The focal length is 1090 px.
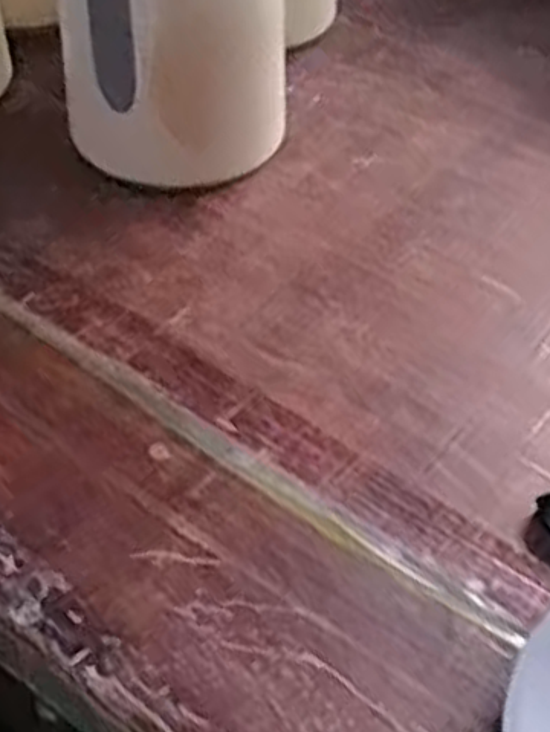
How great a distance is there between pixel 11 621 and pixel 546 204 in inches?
15.34

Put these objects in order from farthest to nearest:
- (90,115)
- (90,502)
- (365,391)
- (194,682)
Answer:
1. (90,115)
2. (365,391)
3. (90,502)
4. (194,682)

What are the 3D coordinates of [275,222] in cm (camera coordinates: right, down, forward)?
(0.0, -8.6, 64.5)

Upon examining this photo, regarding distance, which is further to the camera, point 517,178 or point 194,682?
point 517,178

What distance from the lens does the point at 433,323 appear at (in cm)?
58.7

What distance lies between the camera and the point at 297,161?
68.3 cm

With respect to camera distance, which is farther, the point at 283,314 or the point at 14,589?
the point at 283,314

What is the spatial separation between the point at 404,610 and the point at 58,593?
0.483ft

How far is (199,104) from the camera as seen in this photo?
64.6 centimetres

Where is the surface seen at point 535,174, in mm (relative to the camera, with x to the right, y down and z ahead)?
(163, -119, 670)

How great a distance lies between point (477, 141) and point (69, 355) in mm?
298

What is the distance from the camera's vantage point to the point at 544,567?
492 millimetres

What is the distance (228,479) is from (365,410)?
8.0 cm

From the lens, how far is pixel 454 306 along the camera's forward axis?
59.6cm

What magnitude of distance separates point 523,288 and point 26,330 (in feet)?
0.902

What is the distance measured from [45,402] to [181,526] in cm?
10.1

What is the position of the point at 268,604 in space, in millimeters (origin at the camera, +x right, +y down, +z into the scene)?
(-3, 101, 475)

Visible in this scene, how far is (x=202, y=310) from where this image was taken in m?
0.590

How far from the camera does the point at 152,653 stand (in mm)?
456

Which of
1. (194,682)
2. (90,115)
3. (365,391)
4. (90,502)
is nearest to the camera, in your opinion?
(194,682)

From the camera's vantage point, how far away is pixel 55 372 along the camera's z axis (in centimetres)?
55.9

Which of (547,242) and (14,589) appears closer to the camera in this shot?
(14,589)

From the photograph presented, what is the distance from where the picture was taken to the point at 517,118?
2.320 ft
